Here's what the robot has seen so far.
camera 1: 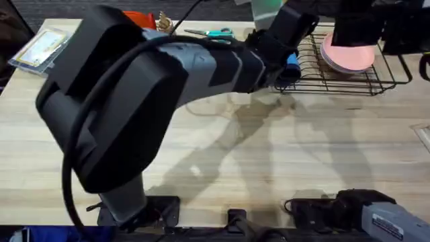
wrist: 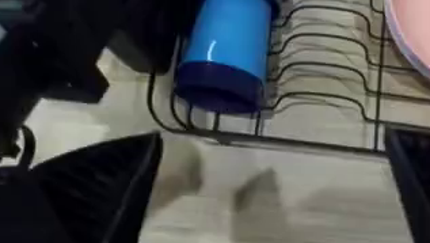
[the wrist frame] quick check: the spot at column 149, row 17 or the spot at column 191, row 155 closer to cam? spot at column 149, row 17
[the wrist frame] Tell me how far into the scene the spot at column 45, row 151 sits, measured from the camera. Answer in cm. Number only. 49
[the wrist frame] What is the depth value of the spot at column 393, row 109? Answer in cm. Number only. 46
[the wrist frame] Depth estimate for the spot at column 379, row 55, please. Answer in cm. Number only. 48
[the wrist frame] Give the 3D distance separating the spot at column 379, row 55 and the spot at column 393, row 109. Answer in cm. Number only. 6
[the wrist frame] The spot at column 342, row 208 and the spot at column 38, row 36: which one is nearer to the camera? spot at column 38, row 36
